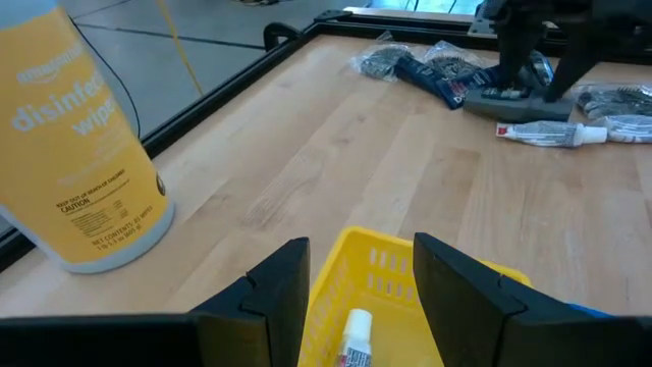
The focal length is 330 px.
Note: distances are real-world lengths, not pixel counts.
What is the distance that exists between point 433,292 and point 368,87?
1.434 ft

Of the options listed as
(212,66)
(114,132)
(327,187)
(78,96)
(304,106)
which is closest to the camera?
(78,96)

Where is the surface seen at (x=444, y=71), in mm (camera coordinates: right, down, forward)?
(166, -165, 471)

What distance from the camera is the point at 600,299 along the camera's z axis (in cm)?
22.9

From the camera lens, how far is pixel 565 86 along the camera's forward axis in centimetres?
33.1

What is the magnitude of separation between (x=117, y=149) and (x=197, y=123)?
20.9cm

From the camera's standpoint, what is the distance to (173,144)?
0.417 m

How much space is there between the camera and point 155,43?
346.8 centimetres

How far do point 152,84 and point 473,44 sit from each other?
2.810m

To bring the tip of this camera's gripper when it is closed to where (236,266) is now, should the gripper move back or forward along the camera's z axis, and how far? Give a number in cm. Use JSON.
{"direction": "forward", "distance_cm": 16.5}

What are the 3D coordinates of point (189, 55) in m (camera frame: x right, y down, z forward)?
(-1.325, -1.259, 3.135)

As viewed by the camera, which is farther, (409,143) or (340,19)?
(340,19)

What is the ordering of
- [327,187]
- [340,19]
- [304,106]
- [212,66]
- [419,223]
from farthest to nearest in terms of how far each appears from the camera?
[212,66] > [340,19] > [304,106] > [327,187] > [419,223]

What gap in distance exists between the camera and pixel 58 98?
0.667 feet

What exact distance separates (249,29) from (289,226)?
3824 mm

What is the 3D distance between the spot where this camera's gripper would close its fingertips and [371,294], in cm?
14.3

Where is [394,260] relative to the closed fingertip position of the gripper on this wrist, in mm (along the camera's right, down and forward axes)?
(33, 29, 107)

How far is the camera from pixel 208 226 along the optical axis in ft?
1.015

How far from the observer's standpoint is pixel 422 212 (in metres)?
0.301

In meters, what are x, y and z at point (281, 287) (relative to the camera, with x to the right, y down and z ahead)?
(-0.010, 0.021, 0.069)

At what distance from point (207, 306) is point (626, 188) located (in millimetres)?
385

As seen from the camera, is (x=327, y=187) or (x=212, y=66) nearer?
(x=327, y=187)

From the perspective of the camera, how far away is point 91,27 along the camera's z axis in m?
3.921

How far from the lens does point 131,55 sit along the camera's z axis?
3.255 meters

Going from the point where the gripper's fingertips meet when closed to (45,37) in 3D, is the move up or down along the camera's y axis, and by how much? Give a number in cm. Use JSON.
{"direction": "up", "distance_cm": 10.7}

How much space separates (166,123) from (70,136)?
0.215 meters

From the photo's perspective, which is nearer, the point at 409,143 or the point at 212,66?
the point at 409,143
